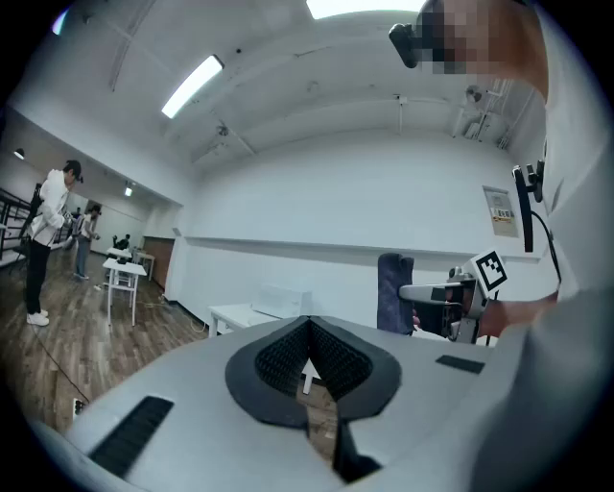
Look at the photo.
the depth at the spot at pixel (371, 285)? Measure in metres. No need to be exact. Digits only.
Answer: 1.30
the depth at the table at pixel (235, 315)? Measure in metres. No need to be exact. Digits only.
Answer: 0.99
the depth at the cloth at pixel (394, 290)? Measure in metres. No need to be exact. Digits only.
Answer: 0.23
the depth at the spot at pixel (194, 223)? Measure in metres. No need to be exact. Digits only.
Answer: 2.49
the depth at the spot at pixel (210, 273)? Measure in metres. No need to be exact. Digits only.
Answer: 2.15
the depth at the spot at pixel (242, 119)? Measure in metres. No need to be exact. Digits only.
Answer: 1.78
